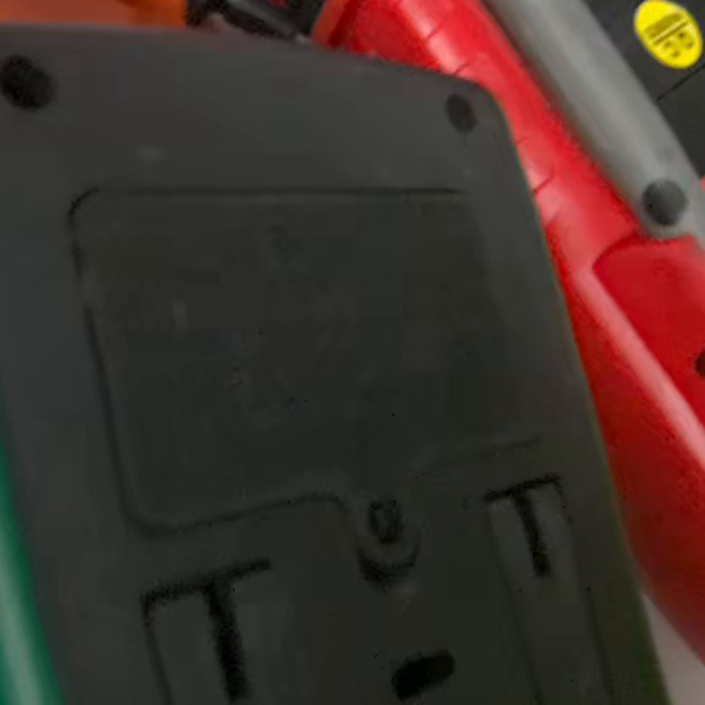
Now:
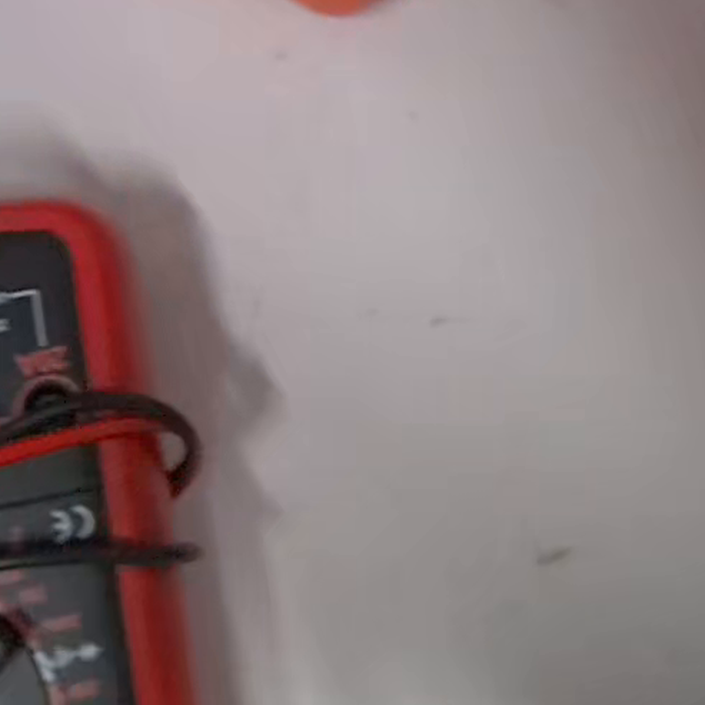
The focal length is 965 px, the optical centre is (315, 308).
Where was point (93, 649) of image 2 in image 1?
out of view
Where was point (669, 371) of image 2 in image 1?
out of view
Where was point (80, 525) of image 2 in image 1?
out of view
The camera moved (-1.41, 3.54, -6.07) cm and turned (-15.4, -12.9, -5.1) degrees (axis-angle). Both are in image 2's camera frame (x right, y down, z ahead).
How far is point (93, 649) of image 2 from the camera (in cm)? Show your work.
In image 1: out of view, so can't triangulate
Depth by eye ≈ 15.5 cm
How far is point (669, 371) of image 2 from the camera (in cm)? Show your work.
In image 1: out of view, so can't triangulate
Depth by eye ≈ 20.8 cm
